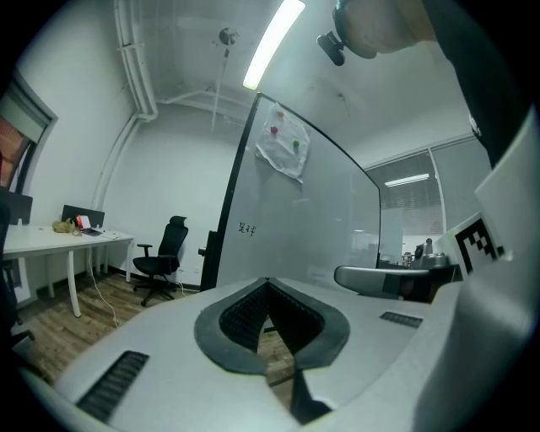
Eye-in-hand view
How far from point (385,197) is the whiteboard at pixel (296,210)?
Best guess: 69.9 inches.
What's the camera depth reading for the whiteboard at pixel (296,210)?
Somewhere near 17.1 inches.
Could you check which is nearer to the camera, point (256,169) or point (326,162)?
Going with point (256,169).
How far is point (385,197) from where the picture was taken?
54.0 inches from the camera.
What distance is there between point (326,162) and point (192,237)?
Roughly 81.7 inches.
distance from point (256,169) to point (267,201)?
Roughly 4.1 inches in a straight line.
